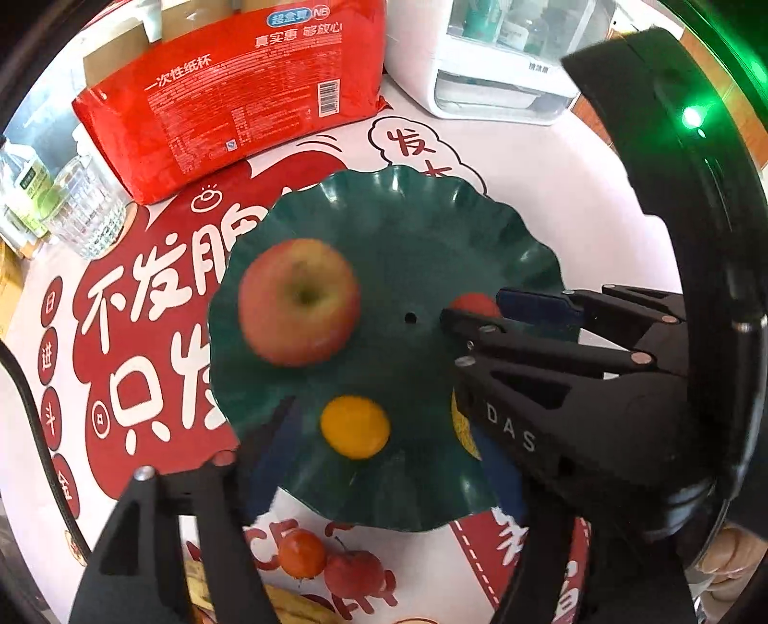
How far away does the green plate at 423,215 sit from the point where this was shot?
a: 2 inches
b: 1 inch
c: 4 inches
d: 8 inches
d
I'd like the distance from the camera to the small orange fruit at 355,426.
a: 6 inches
b: 1 inch
c: 3 inches
d: 11 inches
a
